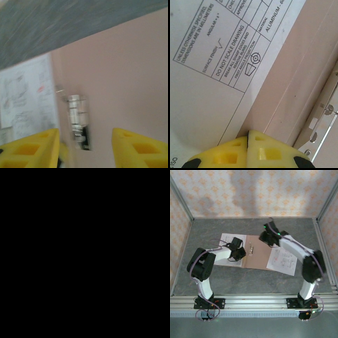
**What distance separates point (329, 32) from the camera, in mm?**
104

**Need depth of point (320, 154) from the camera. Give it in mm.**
139

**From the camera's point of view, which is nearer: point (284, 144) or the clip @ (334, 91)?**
point (284, 144)

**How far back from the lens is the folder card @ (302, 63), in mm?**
99

